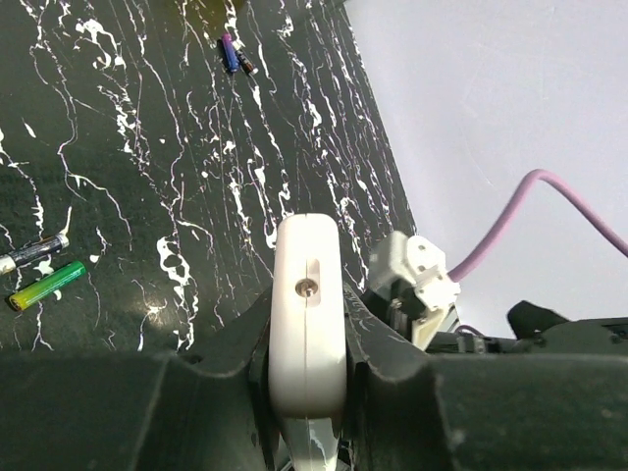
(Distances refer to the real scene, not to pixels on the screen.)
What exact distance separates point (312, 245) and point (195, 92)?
0.35m

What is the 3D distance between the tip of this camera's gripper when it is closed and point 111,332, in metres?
0.19

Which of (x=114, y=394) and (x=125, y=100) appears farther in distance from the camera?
(x=125, y=100)

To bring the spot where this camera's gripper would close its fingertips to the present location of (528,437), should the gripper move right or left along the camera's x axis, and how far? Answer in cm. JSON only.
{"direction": "right", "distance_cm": 1.9}

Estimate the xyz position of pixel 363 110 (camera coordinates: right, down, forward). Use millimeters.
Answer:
(92, -245, 727)

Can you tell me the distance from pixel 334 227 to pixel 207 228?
272 millimetres

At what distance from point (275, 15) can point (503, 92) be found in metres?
0.45

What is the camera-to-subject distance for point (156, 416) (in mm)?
40

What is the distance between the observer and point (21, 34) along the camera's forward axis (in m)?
0.27

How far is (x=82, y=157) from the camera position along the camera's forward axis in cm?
28.0

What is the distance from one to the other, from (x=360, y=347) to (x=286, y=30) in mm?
595

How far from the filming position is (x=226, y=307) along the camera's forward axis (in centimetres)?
35.0

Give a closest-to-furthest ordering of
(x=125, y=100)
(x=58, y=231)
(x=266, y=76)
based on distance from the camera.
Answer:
1. (x=58, y=231)
2. (x=125, y=100)
3. (x=266, y=76)

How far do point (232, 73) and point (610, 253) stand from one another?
2.291 feet

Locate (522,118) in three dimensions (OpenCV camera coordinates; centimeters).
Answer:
(39.0, -22.7, 71.3)

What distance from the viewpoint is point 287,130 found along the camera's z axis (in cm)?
50.4

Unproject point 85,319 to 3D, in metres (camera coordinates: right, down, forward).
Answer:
(-0.154, 0.054, 0.254)

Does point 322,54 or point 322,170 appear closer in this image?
point 322,170

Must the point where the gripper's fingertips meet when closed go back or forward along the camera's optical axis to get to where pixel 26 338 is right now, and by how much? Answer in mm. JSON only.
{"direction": "forward", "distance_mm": 77}

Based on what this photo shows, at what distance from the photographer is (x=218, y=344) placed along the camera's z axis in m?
0.08

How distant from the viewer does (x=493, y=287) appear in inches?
31.10

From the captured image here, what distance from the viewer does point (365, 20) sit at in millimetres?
844

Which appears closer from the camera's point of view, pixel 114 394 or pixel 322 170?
pixel 114 394

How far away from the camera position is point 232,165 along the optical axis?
15.87 inches

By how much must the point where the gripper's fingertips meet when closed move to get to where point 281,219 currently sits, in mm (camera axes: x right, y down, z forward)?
(-38, -42, 296)

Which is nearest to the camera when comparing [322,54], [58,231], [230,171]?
[58,231]

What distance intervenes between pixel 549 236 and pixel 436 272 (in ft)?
2.01
